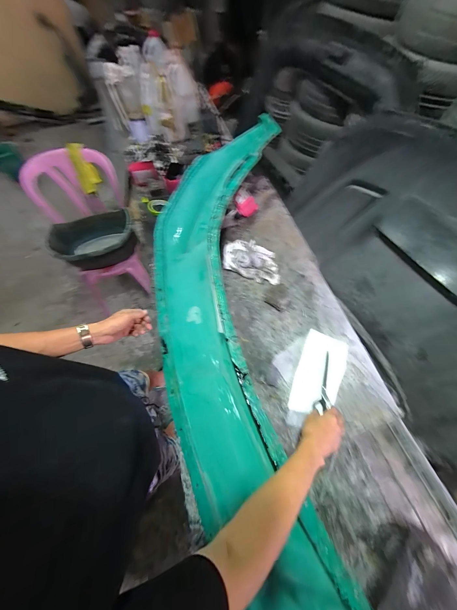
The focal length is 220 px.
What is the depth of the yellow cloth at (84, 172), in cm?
110.5
